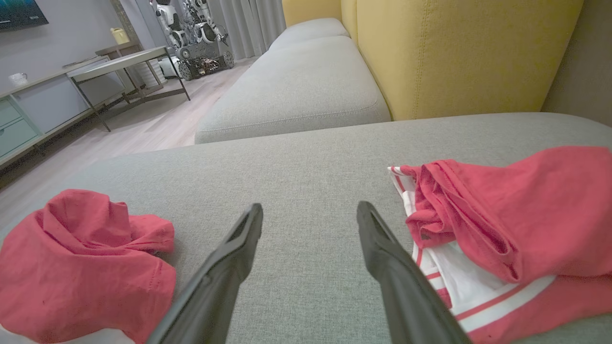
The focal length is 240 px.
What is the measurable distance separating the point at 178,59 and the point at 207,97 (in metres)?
1.31

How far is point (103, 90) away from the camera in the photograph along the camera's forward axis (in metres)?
2.21

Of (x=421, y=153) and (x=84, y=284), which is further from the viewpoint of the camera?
(x=421, y=153)

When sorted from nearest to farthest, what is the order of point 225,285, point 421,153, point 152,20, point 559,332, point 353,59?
point 225,285 → point 559,332 → point 421,153 → point 353,59 → point 152,20

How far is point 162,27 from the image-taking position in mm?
3029

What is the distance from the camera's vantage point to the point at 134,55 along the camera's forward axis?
188.4 cm

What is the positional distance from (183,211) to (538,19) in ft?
2.19

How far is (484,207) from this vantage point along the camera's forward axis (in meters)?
0.18

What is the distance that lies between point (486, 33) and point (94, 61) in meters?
3.13

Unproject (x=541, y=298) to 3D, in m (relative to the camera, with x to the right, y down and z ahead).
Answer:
(0.166, 0.076, 0.159)

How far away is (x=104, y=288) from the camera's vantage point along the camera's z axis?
6.75 inches

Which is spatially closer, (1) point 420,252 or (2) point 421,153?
(1) point 420,252

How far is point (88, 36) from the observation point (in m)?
2.32

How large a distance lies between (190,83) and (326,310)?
326.8 centimetres

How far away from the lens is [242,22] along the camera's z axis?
10.571 feet

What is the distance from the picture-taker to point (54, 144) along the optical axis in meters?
2.00

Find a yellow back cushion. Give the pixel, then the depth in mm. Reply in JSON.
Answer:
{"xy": [454, 52], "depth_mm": 439}

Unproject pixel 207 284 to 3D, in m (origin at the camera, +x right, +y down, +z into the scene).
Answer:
(-0.028, 0.027, 0.067)
